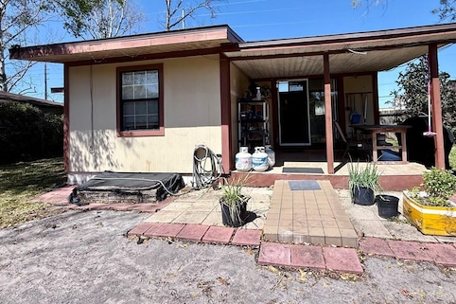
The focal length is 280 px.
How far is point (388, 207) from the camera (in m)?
3.39
